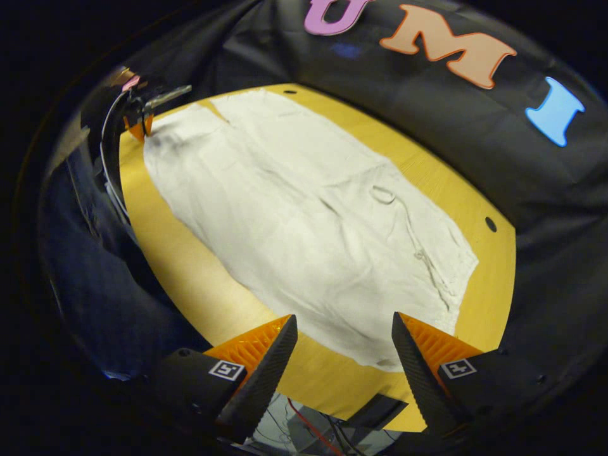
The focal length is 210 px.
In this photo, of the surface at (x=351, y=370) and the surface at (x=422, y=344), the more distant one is the surface at (x=351, y=370).
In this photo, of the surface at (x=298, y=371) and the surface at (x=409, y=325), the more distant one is the surface at (x=298, y=371).
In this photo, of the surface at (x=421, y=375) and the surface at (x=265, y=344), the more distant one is the surface at (x=265, y=344).
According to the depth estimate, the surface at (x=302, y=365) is 20.4 cm from the camera.
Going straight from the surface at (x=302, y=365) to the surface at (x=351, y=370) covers 6.6 cm.
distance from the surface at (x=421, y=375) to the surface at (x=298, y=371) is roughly 19.6 cm
